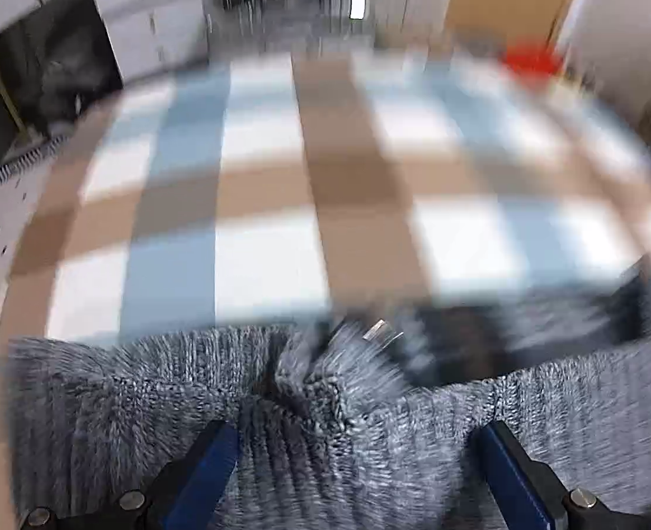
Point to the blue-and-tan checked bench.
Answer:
(269, 177)

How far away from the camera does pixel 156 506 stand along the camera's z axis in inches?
2.45

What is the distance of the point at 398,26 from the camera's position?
3.401ft

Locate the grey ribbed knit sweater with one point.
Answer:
[333,460]

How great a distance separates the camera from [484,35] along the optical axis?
1488 millimetres

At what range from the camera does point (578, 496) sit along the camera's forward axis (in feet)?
0.188

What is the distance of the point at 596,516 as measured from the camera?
49 millimetres

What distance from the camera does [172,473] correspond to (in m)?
0.077
